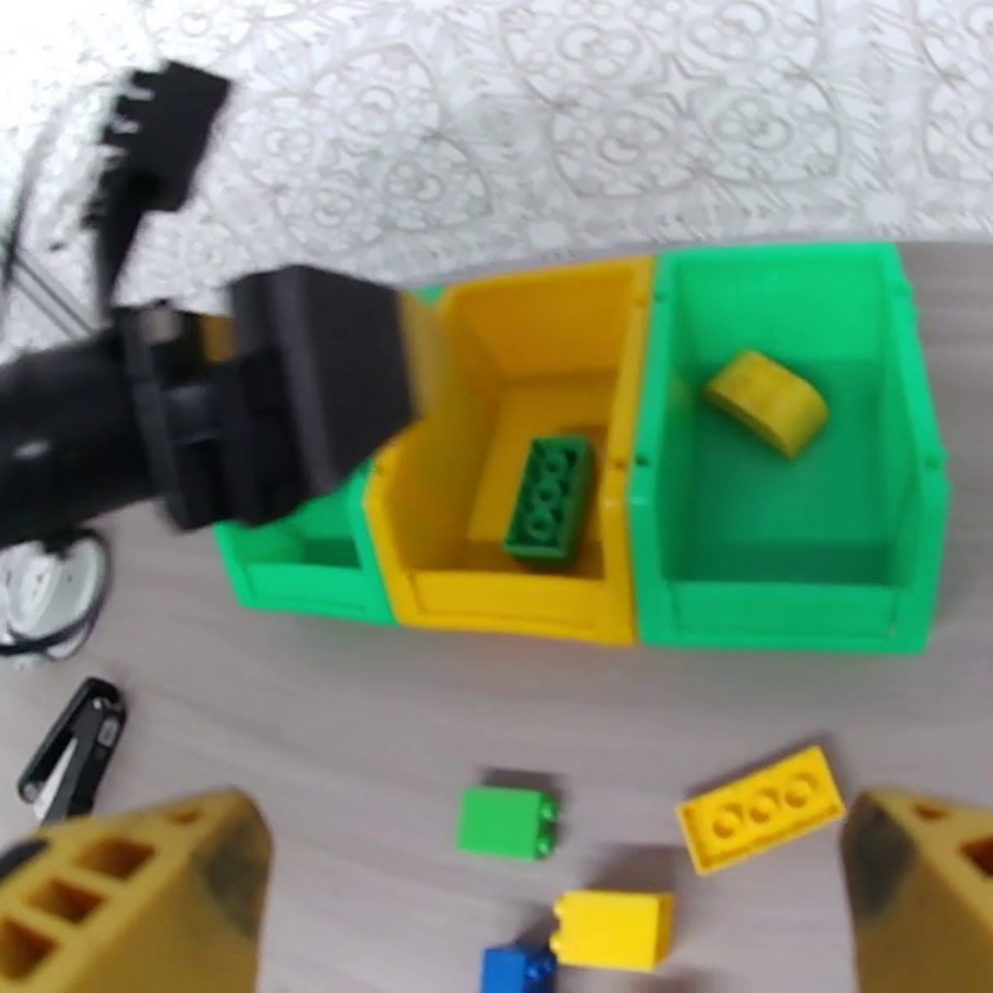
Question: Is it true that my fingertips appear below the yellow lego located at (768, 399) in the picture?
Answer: Yes.

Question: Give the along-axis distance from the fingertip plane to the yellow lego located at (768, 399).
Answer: Something like 25.3 centimetres.

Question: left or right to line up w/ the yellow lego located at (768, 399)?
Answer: Easy: right.

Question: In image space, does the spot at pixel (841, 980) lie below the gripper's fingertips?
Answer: Yes.

